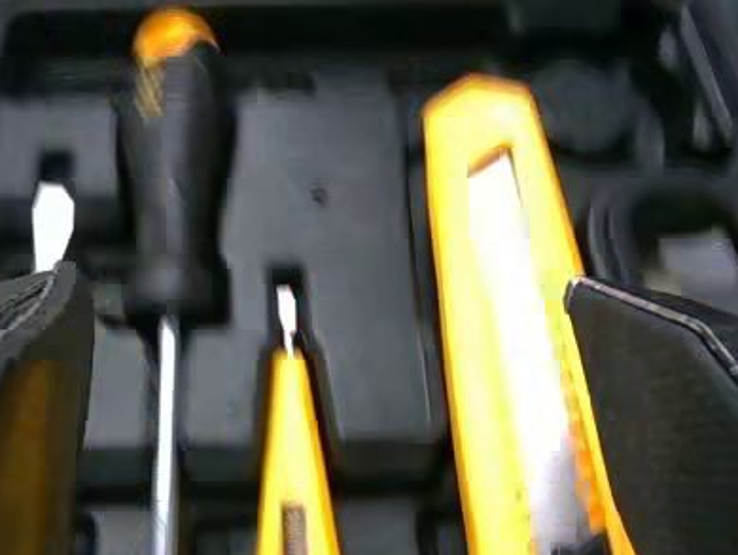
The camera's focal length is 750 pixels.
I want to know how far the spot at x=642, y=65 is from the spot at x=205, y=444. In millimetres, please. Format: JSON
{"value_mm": 141}
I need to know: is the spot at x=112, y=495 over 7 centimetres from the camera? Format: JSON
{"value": true}
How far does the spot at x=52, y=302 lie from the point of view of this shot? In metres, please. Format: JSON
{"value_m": 0.075}
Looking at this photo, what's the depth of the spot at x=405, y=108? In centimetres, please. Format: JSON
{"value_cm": 17.6}
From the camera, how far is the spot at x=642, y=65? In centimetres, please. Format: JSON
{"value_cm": 19.3}
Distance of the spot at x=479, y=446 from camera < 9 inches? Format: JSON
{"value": true}
